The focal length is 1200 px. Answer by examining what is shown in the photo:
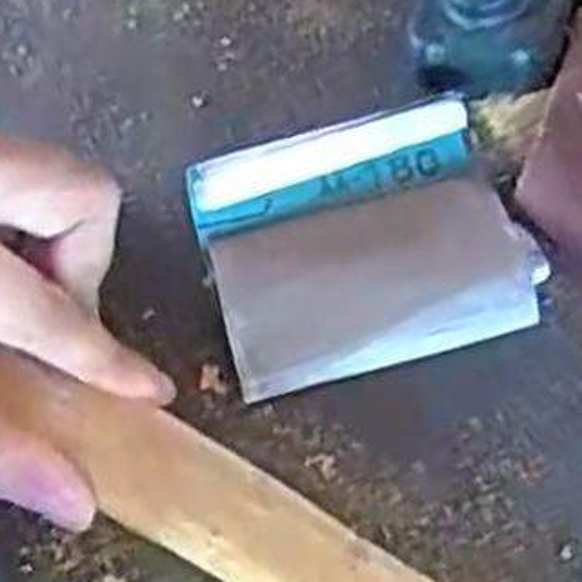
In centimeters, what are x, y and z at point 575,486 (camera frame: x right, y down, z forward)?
(7.9, 5.4, 33.4)

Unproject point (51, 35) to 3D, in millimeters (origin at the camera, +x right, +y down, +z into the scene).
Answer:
(-82, -87, 407)

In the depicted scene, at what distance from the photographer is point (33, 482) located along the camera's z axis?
0.312 meters

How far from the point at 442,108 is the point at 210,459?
132mm

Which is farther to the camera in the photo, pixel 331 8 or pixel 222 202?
pixel 331 8

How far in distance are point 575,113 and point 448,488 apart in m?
0.123

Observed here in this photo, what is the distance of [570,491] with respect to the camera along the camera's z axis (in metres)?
0.333

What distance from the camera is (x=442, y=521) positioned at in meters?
0.332

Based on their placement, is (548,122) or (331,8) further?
(331,8)

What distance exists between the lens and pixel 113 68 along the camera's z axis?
401 millimetres

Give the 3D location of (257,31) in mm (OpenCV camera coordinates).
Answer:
(-12, -89, 409)

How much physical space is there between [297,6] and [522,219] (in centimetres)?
11.4

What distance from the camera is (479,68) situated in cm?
37.7

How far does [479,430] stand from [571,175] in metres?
0.085

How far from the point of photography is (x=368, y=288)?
35.1 cm

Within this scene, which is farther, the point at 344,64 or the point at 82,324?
the point at 344,64

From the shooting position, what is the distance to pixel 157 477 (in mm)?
314

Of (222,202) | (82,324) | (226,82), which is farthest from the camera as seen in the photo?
(226,82)

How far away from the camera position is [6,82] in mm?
398

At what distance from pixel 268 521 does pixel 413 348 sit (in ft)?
0.225

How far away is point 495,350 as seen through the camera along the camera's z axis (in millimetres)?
350

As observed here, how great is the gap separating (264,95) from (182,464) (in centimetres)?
13.7

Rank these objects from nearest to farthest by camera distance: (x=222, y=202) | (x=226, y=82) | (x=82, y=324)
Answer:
1. (x=82, y=324)
2. (x=222, y=202)
3. (x=226, y=82)
